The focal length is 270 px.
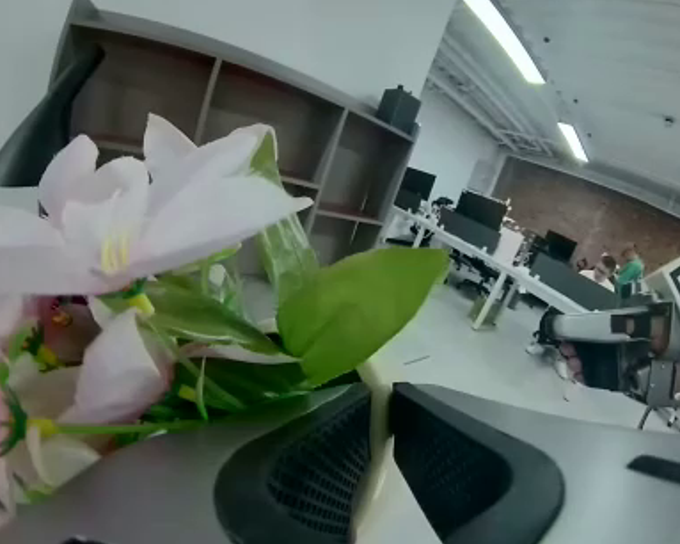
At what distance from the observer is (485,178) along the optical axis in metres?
4.649

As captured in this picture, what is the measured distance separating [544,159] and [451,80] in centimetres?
238.5

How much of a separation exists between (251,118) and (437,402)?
2.457 feet

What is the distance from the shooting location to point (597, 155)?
2931 mm

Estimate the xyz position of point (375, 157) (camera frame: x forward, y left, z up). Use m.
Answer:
(0.854, -0.115, 0.389)

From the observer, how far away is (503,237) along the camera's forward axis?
241.5cm

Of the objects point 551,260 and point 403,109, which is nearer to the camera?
point 403,109

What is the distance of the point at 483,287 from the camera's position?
342.0 centimetres

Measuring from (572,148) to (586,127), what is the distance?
36.8 cm

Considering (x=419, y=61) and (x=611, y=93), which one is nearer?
(x=419, y=61)

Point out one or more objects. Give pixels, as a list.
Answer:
- blooms (75, 274)

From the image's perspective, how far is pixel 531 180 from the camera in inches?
166.41

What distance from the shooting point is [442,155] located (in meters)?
4.255

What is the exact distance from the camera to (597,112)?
2002 millimetres

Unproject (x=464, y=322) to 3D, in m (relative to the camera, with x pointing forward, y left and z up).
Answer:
(2.688, -1.326, -0.568)

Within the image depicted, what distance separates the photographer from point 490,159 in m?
4.521

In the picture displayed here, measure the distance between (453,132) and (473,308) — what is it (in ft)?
10.507

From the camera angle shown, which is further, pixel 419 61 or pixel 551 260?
pixel 551 260
